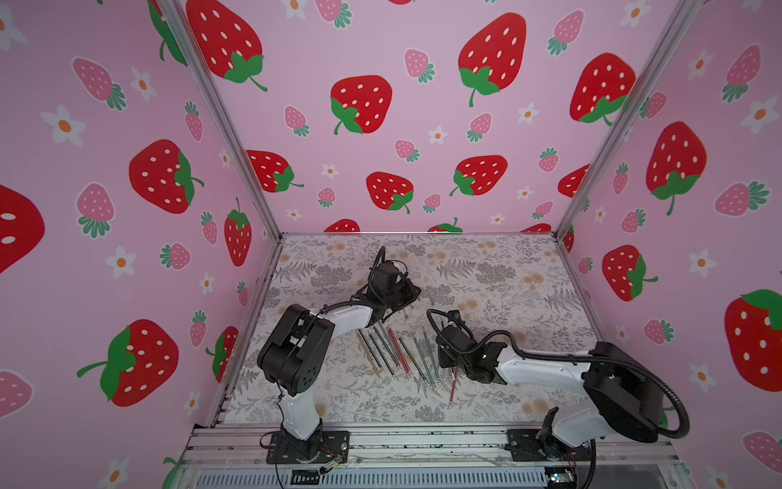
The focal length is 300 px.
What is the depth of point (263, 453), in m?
0.75
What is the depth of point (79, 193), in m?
0.51
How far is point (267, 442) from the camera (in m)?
0.76
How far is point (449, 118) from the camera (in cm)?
91.6
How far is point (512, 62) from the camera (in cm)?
79.9
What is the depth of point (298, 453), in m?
0.69
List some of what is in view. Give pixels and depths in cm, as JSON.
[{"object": "red striped pencil", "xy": [406, 365], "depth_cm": 88.9}, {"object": "blue pencil with clear cap", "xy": [395, 355], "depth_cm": 91.2}, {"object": "dark blue striped pencil", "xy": [369, 333], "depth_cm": 96.2}, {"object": "yellow pencil", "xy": [361, 338], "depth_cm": 94.7}, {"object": "aluminium base rail frame", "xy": [218, 455], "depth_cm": 75.2}]
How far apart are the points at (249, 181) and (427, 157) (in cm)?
62.5
